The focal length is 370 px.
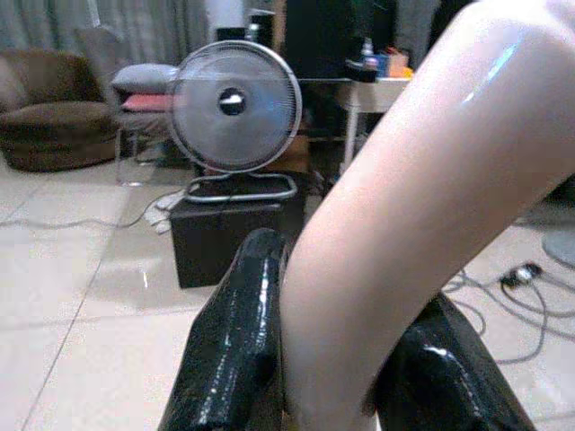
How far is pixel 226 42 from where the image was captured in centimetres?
115.1

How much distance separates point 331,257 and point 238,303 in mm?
17

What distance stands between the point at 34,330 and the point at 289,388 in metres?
1.263

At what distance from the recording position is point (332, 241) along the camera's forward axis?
6.0 cm

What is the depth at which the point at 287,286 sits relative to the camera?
6.5 centimetres

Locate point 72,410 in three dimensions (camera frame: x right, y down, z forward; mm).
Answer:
(-505, 474, 860)

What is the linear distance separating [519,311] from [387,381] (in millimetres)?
1343

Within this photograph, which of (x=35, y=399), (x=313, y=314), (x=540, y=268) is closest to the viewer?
(x=313, y=314)

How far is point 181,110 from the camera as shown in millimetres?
1143

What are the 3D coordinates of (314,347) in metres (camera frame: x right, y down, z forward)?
(0.005, 0.023, 0.061)

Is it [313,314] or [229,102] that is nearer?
[313,314]

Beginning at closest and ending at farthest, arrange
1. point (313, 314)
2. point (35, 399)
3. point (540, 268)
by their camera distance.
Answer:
point (313, 314) → point (35, 399) → point (540, 268)

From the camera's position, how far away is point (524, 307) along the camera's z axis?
1171 millimetres

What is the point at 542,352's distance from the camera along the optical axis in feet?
3.339

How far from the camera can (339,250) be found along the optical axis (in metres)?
0.059

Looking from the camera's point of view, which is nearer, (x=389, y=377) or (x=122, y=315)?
(x=389, y=377)

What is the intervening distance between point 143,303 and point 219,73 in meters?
0.769

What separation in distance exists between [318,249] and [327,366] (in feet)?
0.065

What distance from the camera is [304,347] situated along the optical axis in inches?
2.43

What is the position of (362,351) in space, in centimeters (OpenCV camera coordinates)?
(1.3, 2.3, 6.0)

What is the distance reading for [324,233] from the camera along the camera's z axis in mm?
61

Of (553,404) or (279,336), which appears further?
(553,404)

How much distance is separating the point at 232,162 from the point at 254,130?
124 mm
